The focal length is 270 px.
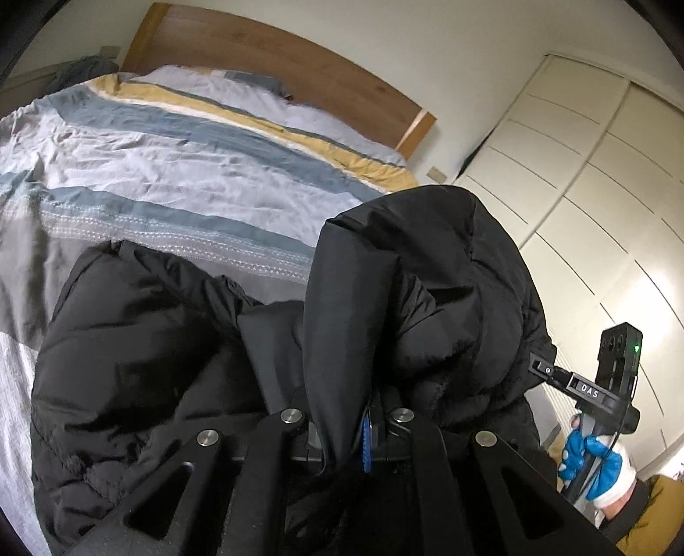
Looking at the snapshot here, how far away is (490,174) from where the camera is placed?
5.233 feet

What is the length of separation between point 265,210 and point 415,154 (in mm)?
1527

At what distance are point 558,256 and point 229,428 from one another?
160.2cm

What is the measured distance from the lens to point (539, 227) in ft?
4.083

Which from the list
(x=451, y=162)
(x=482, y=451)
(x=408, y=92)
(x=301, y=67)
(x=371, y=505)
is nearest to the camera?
(x=482, y=451)

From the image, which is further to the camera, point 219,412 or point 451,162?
point 451,162

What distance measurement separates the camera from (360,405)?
0.084 m

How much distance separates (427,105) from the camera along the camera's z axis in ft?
4.626

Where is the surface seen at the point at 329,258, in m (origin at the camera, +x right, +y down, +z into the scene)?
(-0.005, -0.008, 0.110)

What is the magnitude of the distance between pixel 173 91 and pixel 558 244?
6.532 ft

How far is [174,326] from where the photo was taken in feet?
0.414

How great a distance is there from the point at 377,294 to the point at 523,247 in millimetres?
1621

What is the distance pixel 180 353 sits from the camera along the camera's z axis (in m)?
0.120

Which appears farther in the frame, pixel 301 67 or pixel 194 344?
pixel 301 67

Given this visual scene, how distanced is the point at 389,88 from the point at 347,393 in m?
1.680

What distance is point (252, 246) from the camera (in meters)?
0.369

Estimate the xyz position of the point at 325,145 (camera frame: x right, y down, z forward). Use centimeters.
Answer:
(-7.3, -57.8, 108.0)

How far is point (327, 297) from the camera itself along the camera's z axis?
101 mm

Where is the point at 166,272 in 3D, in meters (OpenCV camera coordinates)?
(-0.121, -0.005, 0.158)

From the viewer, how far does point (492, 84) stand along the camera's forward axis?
1.320 metres

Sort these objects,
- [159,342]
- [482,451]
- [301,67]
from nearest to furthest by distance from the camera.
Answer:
[482,451], [159,342], [301,67]

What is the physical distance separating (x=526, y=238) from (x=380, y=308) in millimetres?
1634

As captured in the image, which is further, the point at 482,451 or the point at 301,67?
the point at 301,67
